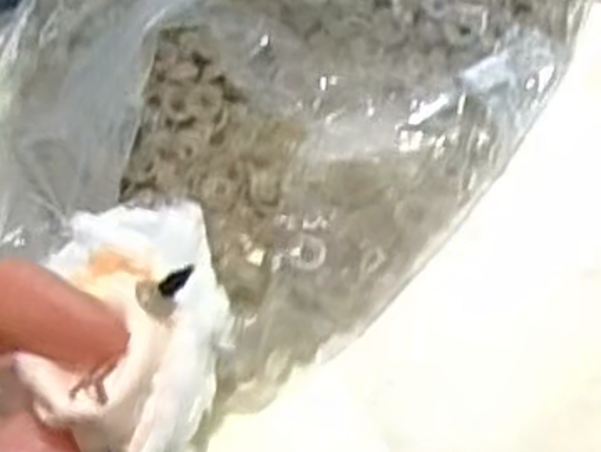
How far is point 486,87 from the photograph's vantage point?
0.857 feet

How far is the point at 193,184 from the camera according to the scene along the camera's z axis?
0.887ft

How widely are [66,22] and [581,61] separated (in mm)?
134

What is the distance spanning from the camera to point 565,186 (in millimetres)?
266

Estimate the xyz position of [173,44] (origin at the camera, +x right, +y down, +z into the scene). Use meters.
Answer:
(-0.033, -0.047, 0.279)

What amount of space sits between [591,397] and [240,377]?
81mm

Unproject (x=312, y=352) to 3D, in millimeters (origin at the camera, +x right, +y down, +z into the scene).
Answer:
(3, 30, 256)

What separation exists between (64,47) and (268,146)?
2.31 inches

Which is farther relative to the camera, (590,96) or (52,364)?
(590,96)

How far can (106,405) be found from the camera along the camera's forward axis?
0.628ft

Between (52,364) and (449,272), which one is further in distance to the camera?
(449,272)

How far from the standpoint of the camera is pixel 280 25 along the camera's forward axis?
0.283m

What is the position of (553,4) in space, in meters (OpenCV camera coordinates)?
(0.064, -0.056, 0.267)

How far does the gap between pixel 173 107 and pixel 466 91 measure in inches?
2.92

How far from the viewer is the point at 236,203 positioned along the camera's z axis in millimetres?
269

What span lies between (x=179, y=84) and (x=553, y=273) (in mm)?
105

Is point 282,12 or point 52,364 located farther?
point 282,12

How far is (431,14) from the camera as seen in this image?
0.273 metres

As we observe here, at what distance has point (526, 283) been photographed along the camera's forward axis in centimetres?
25.9

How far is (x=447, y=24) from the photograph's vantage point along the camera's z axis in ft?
0.895
